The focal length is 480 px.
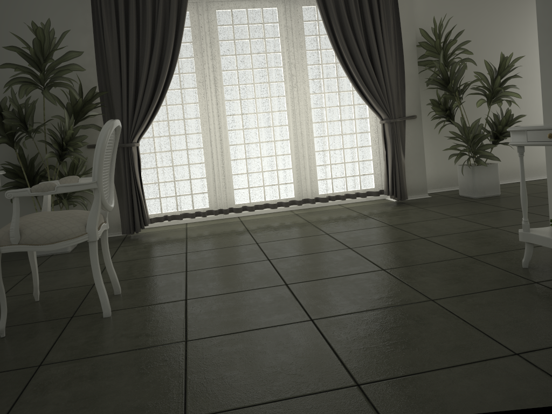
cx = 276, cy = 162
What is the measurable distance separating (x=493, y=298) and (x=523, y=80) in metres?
4.71

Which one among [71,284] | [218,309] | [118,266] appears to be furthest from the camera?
[118,266]

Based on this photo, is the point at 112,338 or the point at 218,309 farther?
the point at 218,309

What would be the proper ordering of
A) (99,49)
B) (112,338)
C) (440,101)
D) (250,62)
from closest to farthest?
1. (112,338)
2. (99,49)
3. (250,62)
4. (440,101)

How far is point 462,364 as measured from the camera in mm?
1710

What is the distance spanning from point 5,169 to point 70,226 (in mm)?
2397

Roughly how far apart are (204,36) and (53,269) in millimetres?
2710

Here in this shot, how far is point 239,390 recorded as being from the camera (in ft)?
5.50

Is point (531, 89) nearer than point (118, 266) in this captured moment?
No

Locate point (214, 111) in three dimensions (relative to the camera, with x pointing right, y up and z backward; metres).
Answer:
(-0.65, 0.54, -5.08)

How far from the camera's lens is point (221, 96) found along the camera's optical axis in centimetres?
512

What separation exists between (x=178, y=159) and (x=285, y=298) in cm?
281

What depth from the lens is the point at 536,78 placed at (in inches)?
243

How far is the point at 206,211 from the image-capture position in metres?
5.13

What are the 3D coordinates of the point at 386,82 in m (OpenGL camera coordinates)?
(1.21, 0.87, -5.19)

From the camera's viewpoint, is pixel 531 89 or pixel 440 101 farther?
pixel 531 89

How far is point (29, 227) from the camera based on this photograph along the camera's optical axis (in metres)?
2.43

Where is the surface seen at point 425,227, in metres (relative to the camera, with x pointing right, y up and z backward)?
(1.26, -0.55, -4.01)

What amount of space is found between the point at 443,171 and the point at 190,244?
11.2 feet

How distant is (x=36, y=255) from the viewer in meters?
4.30

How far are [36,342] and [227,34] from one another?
141 inches

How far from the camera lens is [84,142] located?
4.39 m

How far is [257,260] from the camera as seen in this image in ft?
11.3
